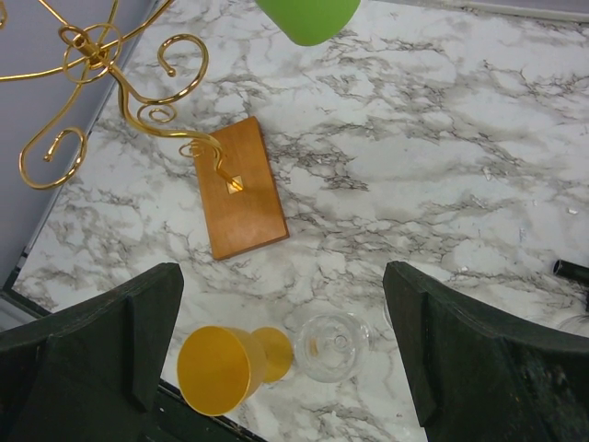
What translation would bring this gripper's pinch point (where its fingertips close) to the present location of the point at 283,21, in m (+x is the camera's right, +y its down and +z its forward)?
(-0.004, -0.179, 0.136)

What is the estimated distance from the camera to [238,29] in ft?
2.211

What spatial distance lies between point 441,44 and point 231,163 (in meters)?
0.381

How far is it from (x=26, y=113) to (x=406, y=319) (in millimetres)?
769

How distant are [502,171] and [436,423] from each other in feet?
1.587

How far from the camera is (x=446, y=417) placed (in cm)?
8.9

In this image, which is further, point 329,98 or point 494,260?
point 329,98

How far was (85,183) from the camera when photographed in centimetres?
67.6

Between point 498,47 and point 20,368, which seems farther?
point 498,47

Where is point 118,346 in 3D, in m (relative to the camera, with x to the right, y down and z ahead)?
(-0.048, 0.033, 0.097)

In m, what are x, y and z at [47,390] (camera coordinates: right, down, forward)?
(-0.048, 0.033, 0.069)

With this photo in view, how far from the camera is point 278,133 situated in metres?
0.597

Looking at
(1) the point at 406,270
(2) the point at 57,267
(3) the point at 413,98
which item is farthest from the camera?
(2) the point at 57,267

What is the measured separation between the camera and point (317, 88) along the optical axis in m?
0.599

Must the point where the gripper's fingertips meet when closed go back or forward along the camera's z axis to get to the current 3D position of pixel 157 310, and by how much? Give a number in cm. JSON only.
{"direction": "back", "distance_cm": 2.6}

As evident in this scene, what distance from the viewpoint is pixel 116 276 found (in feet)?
1.994

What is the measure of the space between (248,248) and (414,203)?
0.819ft

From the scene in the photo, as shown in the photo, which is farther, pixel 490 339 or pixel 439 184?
pixel 439 184

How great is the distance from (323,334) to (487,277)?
0.852 ft

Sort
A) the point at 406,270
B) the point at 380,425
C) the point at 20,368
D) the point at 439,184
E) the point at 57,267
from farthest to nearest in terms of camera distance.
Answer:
1. the point at 57,267
2. the point at 439,184
3. the point at 380,425
4. the point at 406,270
5. the point at 20,368

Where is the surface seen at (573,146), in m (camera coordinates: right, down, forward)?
(0.371, -0.102, 0.479)

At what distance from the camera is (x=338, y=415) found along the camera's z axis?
47.1 cm

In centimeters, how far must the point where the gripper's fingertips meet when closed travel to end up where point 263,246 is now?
40.5

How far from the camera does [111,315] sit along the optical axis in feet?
0.307

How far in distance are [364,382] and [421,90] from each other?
43.3 cm

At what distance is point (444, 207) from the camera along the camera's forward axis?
19.76 inches

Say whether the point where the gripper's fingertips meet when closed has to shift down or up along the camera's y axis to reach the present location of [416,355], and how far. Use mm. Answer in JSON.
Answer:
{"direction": "down", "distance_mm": 22}
